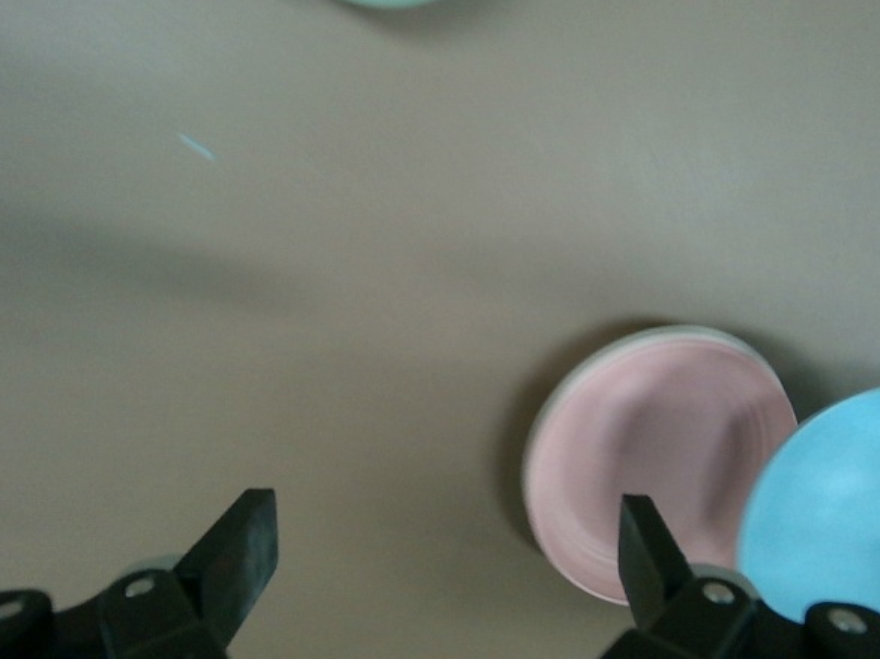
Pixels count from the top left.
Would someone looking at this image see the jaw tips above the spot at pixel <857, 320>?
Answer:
no
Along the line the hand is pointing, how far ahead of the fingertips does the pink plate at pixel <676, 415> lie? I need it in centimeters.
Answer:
approx. 22.9 cm
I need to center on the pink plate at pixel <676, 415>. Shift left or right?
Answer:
right
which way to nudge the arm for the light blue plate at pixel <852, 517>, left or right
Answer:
right
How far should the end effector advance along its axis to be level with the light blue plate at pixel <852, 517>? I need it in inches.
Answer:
approx. 8.1 in
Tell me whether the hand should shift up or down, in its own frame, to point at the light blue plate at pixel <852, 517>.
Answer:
down
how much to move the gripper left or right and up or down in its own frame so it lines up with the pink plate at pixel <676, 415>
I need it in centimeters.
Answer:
14.0 cm to the right / 3.3 cm down
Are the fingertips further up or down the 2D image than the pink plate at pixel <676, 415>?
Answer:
down
